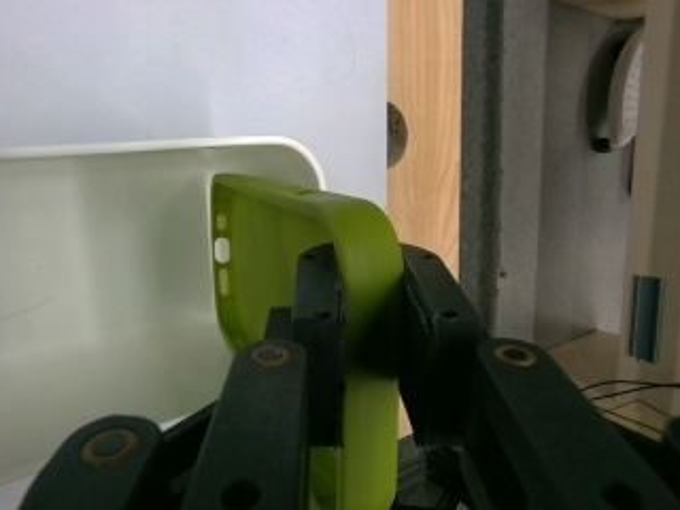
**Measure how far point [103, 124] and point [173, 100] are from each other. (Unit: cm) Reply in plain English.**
distance from point [103, 124] to point [173, 100] is roughly 3.7 cm

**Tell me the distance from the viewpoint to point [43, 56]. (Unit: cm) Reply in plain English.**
Relative to the camera, point [43, 56] sits at a depth of 19.8 cm.

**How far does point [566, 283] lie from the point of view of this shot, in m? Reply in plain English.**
The distance between the lens and point [566, 283] is 1.664 m.

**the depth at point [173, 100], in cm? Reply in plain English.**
Measured from the camera, point [173, 100] is 23.3 cm away.

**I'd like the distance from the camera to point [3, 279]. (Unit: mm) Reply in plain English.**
In camera coordinates, point [3, 279] has a depth of 198 mm.

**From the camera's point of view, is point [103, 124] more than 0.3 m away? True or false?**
false

